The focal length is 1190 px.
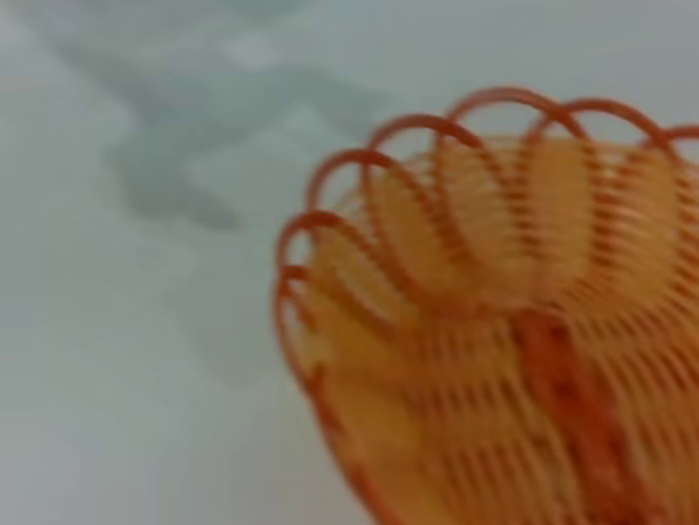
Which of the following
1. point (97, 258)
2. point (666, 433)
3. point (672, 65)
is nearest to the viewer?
point (666, 433)

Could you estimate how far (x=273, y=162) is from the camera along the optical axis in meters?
0.44

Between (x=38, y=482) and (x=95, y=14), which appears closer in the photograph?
(x=38, y=482)

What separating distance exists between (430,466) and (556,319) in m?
0.07

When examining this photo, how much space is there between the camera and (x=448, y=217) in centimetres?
36.2

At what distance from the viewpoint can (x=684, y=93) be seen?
45.4 cm

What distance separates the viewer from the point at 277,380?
344 millimetres

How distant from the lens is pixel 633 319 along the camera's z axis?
343 millimetres

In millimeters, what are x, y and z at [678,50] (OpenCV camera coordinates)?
(129, -83, 479)

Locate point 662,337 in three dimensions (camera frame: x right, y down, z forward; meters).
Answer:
(0.087, 0.021, 0.337)

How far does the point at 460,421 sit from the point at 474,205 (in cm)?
7.6

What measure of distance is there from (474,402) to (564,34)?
0.22m

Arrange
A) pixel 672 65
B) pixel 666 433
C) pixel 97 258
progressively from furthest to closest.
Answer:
1. pixel 672 65
2. pixel 97 258
3. pixel 666 433

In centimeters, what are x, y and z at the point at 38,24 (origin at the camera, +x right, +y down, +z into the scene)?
(-14.1, -10.8, 53.9)

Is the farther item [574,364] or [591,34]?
[591,34]

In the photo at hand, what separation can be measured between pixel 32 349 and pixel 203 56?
0.607 ft

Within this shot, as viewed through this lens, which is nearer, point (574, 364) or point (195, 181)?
point (574, 364)

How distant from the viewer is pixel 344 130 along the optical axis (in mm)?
451

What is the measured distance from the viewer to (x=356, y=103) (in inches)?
18.35

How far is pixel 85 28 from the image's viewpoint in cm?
53.2

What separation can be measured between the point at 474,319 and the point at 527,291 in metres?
0.02

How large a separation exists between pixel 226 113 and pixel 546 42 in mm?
134

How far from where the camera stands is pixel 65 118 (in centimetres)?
47.2
